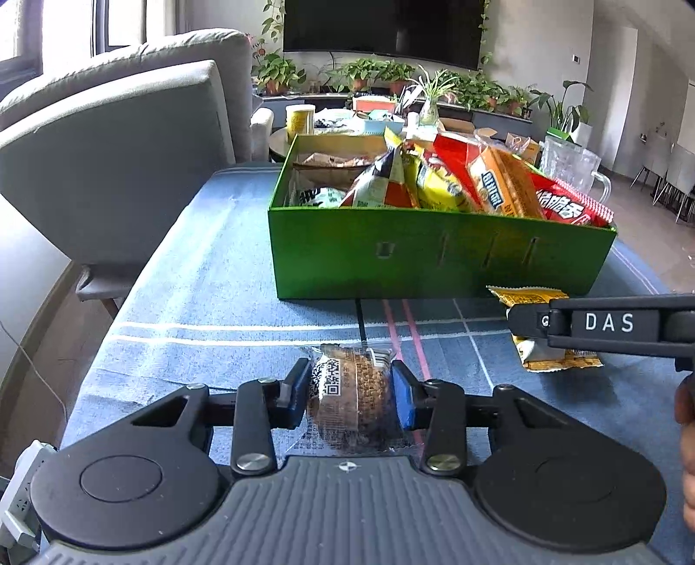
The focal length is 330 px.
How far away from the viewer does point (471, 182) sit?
216 millimetres

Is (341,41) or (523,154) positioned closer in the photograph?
(341,41)

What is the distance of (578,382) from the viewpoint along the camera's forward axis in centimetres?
15.4

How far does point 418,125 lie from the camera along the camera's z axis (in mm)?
1042

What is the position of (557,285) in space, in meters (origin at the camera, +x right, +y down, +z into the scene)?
(0.160, -0.004, 0.209)

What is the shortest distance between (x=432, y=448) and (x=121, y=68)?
0.579 meters

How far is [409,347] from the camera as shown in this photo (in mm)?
176

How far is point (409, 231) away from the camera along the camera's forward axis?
177 mm

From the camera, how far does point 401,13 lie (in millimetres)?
1617

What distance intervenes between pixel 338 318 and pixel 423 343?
0.170 feet

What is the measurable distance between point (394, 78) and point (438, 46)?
475mm

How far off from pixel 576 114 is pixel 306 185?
2935 millimetres

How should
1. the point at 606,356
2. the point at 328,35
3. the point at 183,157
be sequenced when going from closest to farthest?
the point at 606,356 → the point at 183,157 → the point at 328,35

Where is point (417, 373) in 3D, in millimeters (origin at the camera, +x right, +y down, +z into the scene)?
(37, 43, 163)

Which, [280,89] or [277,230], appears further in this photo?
[280,89]

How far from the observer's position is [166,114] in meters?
0.346

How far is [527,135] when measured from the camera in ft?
7.007

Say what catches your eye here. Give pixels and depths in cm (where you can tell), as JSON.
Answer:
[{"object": "clear wrapper", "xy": [351, 391]}, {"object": "blue striped tablecloth", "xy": [209, 304], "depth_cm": 19.5}]
